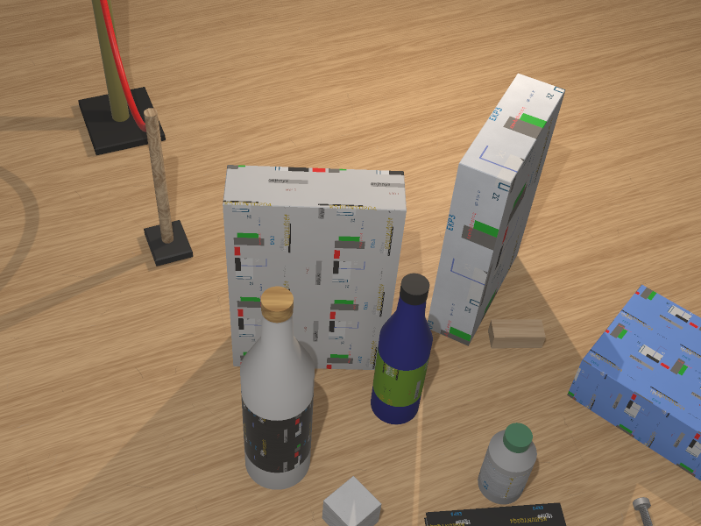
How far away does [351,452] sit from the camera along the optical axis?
1.09 metres

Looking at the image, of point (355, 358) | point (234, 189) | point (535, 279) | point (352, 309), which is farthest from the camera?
point (535, 279)

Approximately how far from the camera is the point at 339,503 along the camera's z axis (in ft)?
3.27

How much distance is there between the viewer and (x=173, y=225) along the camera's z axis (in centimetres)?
129.2

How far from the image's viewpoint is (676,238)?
135.4cm

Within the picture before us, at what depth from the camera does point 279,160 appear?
1.41 meters

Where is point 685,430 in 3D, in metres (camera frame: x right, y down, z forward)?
(0.385, 0.192, 1.057)

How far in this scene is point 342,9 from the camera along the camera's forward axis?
1.69 meters

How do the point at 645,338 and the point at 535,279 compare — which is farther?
the point at 535,279

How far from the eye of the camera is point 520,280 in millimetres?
1282

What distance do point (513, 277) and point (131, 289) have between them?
1.719 feet

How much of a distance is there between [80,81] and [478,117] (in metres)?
0.66

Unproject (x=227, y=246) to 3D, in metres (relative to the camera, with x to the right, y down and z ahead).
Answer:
(-0.132, -0.017, 0.990)

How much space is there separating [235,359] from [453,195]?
13.59 inches

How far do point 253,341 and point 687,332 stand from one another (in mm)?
535

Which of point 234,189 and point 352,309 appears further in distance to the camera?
point 352,309

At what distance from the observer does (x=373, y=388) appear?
1101 mm

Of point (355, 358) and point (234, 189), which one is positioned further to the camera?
point (355, 358)

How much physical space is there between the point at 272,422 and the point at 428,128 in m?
0.69

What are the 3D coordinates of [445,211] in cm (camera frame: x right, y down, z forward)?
(14.1, -7.6, 136.2)

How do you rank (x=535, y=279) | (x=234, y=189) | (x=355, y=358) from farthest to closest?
(x=535, y=279)
(x=355, y=358)
(x=234, y=189)

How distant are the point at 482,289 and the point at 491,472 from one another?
8.66 inches

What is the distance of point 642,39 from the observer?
1684 millimetres
